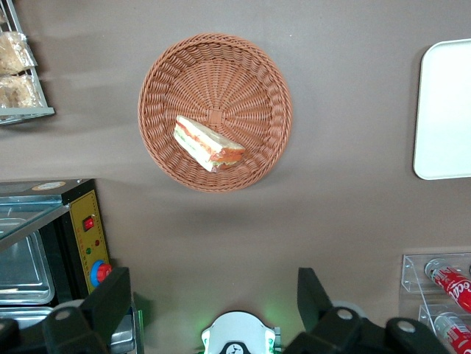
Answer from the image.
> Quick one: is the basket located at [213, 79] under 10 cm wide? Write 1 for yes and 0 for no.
0
